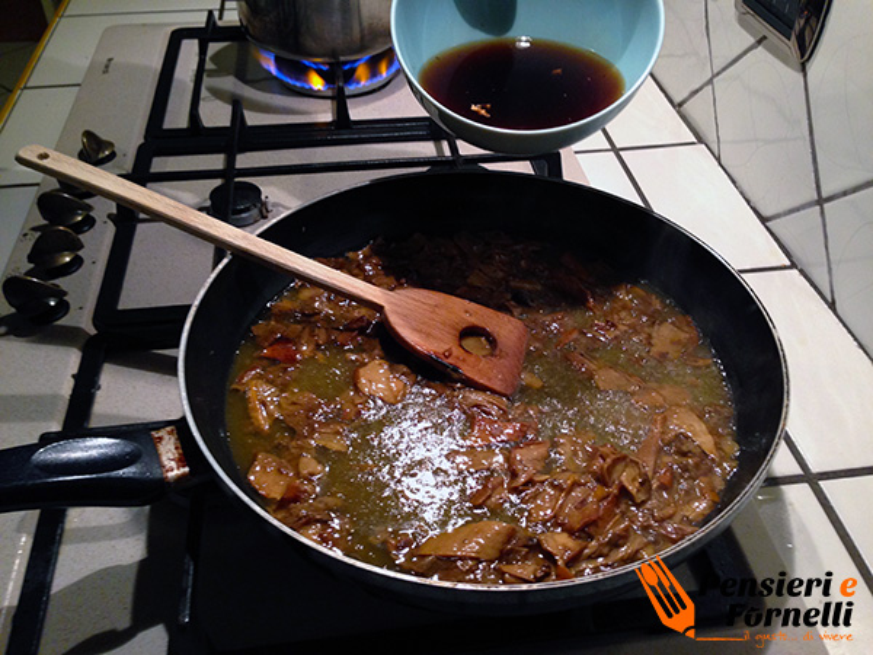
[request] What is the Euclidean distance between the wooden spoon at (400, 307) and the wooden spoon handle at (197, 221)? [cm]
[reply] 12.3
[request] What's the range from the camera to the wooden spoon at (400, 307)? [cm]
[reply] 53.9
[request] Is the gap between the camera and the spot at (635, 9) smaller than 25 cm?
[reply] nope
[request] Less than 30 cm from the camera: is that where the wooden spoon handle at (197, 221) is?
[reply] nope
[request] Say the depth of the spot at (34, 466). [cm]
[reply] 41.7
[request] What distance separates the spot at (461, 95) from the camera? [cm]
[reply] 55.3
[request] Depth estimate for the spot at (54, 255), please. [cm]
[reply] 59.5
[request] Tell me how far it is between the spot at (461, 95) and the spot at (54, 255). [cm]
[reply] 27.7
